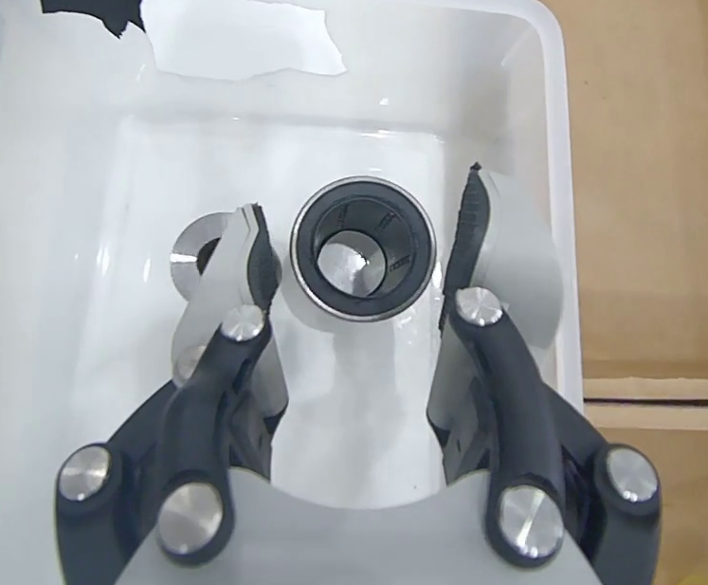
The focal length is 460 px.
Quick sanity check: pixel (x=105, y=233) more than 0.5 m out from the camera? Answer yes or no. no
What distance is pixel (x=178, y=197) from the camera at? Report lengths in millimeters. 225
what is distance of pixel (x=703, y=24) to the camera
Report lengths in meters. 0.243
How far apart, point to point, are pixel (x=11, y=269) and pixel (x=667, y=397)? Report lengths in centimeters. 25.1
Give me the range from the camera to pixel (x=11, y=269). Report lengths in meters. 0.177
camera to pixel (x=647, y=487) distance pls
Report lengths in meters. 0.070
